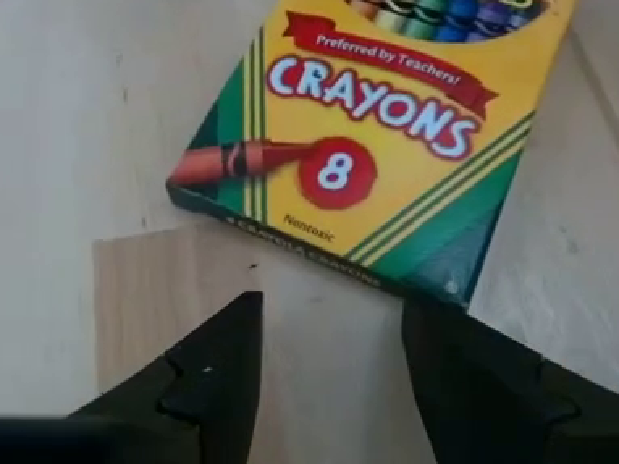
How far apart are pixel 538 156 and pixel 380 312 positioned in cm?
5.7

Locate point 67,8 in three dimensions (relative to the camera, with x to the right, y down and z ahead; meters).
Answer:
(-0.072, -0.066, 0.150)

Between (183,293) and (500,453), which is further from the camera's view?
(183,293)

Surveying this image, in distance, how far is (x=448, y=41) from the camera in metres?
0.131

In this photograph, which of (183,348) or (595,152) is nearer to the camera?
(183,348)

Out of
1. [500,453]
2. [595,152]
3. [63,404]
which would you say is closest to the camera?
[500,453]

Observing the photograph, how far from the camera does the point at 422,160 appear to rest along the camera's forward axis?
0.391 ft

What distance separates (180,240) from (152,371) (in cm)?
5.9

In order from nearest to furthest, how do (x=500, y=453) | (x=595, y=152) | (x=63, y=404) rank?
(x=500, y=453)
(x=63, y=404)
(x=595, y=152)

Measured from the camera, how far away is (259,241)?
0.124 metres

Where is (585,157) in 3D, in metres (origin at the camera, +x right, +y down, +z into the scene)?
(0.068, -0.018, 0.131)

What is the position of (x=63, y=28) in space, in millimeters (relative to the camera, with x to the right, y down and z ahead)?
(-71, -59, 147)

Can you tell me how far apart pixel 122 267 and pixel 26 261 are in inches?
0.93

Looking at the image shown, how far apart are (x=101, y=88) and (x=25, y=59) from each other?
26 millimetres

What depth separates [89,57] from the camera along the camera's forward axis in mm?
144

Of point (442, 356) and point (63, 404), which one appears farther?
point (63, 404)

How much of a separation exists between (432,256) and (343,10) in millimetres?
69

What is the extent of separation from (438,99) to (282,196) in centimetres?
4.4

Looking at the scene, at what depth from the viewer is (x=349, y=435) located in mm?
108

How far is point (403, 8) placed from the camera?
0.135 meters

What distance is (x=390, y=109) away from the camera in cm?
12.4

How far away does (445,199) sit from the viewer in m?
0.116

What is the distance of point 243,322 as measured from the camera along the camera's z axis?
88 millimetres
